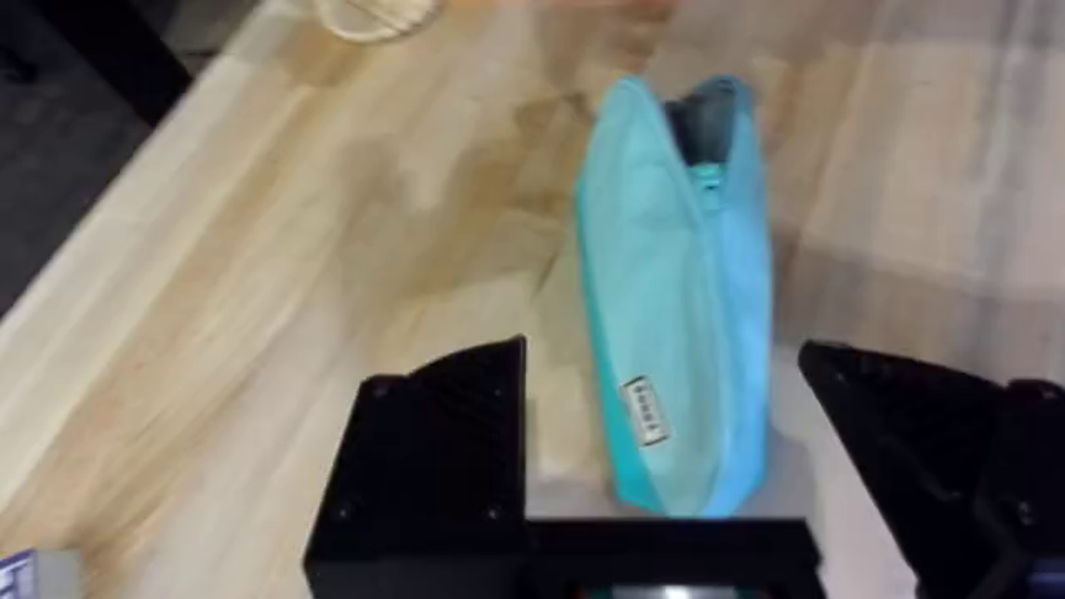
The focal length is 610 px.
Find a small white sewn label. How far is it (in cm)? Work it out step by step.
Location: (638, 391)
Edge pixels: (634, 380), (655, 441)
Size in the image = sqrt((655 - 634)^2 + (441 - 380)^2) = 65 px
Physical size: about 3.1 cm
Distance = focal length * physical size / size in the image = 610 * 3.1 / 65 = 29.1 cm
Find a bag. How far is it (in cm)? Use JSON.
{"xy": [671, 188], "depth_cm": 29.5}
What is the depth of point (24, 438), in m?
0.365
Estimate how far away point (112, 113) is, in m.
1.623
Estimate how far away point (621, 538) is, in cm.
10.6
